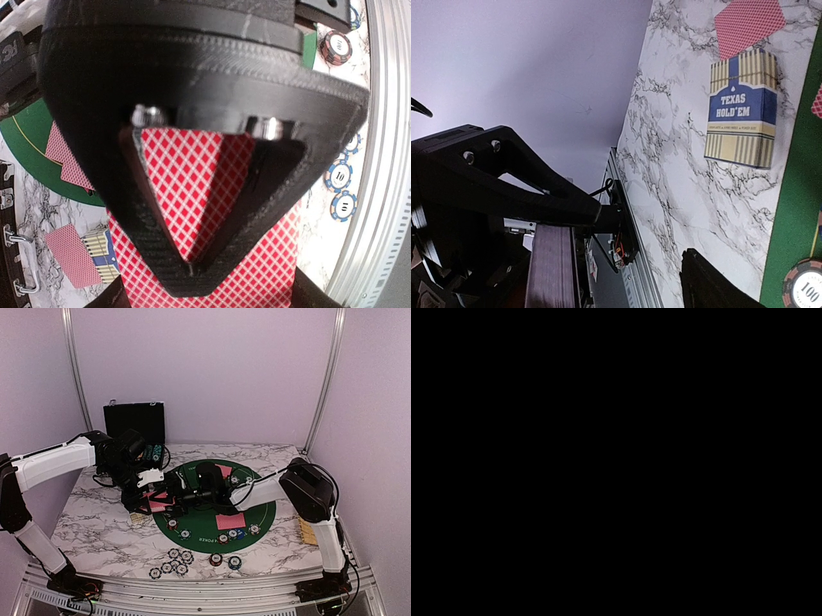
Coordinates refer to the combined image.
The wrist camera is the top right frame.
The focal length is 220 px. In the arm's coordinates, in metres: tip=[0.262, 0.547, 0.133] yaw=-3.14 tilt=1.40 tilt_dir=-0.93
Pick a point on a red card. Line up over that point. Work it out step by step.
Red card: at (748, 26)
Going straight down, the gripper lands at: (770, 242)
Offset right in the picture ≈ 0.055 m, ignoring height (the point only appears left of the landing spot because of the viewpoint)
Offset up in the picture ≈ 0.176 m
Picture right, in the arm's axes = (cos(yaw), sin(yaw)) = (cos(-3.14), sin(-3.14)) = (-1.000, -0.002)
Picture up, in the arm's axes = (-sin(yaw), cos(yaw)) = (0.002, -1.000)
Move = offset right * picture right + offset up * picture up = 0.055 * (-1.000, -0.002) + 0.176 * (0.002, -1.000) = (-0.055, -0.176) m
Target = tip + move = (0.262, 0.547) + (-0.055, -0.176) = (0.207, 0.371) m
Distance to move = sqrt((-0.055)^2 + (-0.176)^2) = 0.184 m
Already lined up (within 0.02 m)? 0.184 >= 0.02, so no
